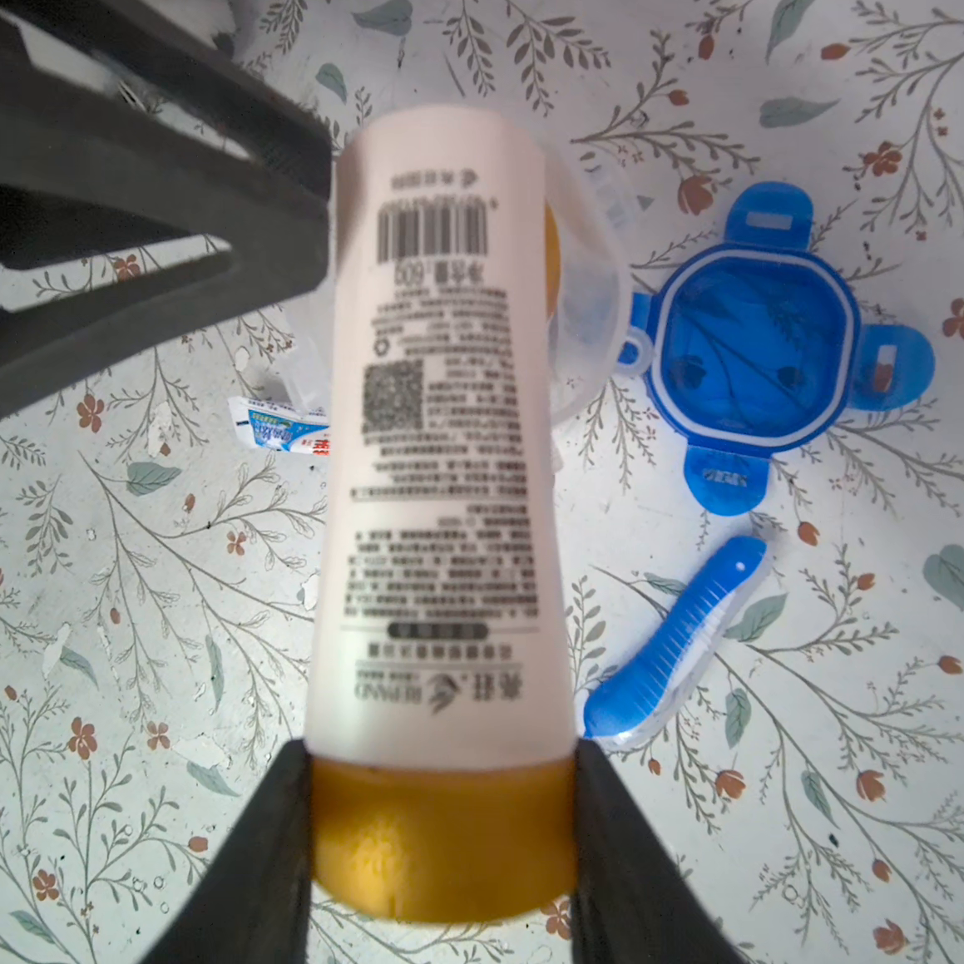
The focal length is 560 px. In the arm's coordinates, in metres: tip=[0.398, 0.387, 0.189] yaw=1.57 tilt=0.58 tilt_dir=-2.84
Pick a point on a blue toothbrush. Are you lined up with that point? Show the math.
Blue toothbrush: at (633, 691)
Going straight down, the gripper lands at: (444, 776)
Error right in the picture ≈ 0.051 m
Error up in the picture ≈ -0.027 m (measured in the arm's xy plane; from this camera angle, the point appears above the landing spot)
Picture right, in the arm's axes = (cos(yaw), sin(yaw)) = (cos(1.57), sin(1.57)) = (0.001, 1.000)
Picture up, in the arm's axes = (-sin(yaw), cos(yaw)) = (-1.000, 0.001)
Move = error right × picture right + error up × picture up = 0.051 × (0.001, 1.000) + (-0.027) × (-1.000, 0.001) = (0.027, 0.051) m
Target = tip + move = (0.398, 0.387) + (0.027, 0.051) = (0.425, 0.438) m
Length of the move = √(0.027² + 0.051²) = 0.058 m
Lined up (within 0.02 m)? 0.058 ≥ 0.02, so no
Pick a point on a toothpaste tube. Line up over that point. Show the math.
Toothpaste tube: at (273, 424)
Going straight down, the gripper lands at: (444, 776)
Error right in the picture ≈ -0.114 m
Error up in the picture ≈ 0.080 m
Picture right, in the arm's axes = (cos(yaw), sin(yaw)) = (cos(1.57), sin(1.57)) = (0.001, 1.000)
Picture up, in the arm's axes = (-sin(yaw), cos(yaw)) = (-1.000, 0.001)
Move = error right × picture right + error up × picture up = -0.114 × (0.001, 1.000) + 0.080 × (-1.000, 0.001) = (-0.080, -0.114) m
Target = tip + move = (0.398, 0.387) + (-0.080, -0.114) = (0.318, 0.273) m
Length of the move = √((-0.080)² + (-0.114)²) = 0.139 m
Already lined up (within 0.02 m)? 0.139 ≥ 0.02, so no
